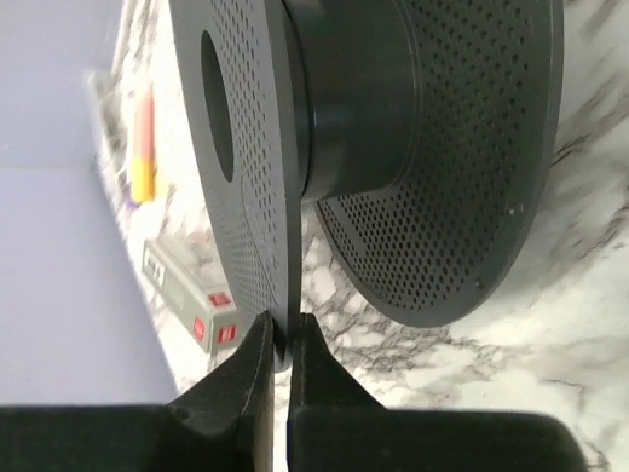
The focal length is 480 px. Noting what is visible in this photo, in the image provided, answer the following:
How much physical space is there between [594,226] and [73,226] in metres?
0.61

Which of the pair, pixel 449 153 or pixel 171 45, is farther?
pixel 171 45

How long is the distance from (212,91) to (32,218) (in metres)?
0.52

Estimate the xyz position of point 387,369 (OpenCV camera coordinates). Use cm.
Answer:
(4.1, 7.5, 26.2)

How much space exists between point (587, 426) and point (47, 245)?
1.961 ft

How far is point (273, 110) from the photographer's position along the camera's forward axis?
0.10 m

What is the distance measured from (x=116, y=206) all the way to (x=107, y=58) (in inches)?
6.72

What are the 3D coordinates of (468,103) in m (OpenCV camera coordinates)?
(0.044, -0.037, 0.136)

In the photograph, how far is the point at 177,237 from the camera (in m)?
0.39

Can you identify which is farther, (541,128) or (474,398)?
(474,398)

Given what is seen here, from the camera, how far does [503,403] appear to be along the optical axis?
0.684 ft

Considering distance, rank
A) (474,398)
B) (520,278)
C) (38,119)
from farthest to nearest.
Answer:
1. (38,119)
2. (474,398)
3. (520,278)

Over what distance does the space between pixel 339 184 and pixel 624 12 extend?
11.0 centimetres

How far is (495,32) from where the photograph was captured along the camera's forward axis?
0.405 feet

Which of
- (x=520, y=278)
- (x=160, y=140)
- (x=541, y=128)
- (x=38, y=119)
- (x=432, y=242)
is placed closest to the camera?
(x=541, y=128)

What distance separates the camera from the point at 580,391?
0.599ft

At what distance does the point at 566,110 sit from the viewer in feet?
0.58

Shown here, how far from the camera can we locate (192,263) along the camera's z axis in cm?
35.4

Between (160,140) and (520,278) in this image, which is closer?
(520,278)

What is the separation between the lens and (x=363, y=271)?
218 millimetres

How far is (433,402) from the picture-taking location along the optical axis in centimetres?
24.0

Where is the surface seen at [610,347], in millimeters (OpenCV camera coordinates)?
(110, 41, 173)

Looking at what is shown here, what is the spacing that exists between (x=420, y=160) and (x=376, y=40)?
40 mm
